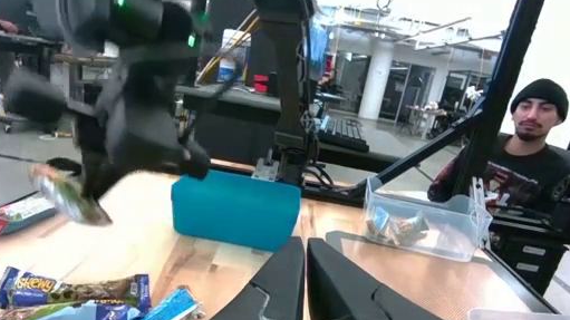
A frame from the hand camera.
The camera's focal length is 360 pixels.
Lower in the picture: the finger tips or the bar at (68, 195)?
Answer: In the picture, the finger tips appear lower than the bar at (68, 195).
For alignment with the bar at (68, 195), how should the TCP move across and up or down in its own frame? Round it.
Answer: Move 22 centimetres to the left and 7 centimetres down.
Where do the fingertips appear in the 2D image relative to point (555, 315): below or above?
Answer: In the 2D image, the fingertips are above point (555, 315).
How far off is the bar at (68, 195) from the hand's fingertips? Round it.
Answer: About 33 centimetres from the bar at (68, 195).
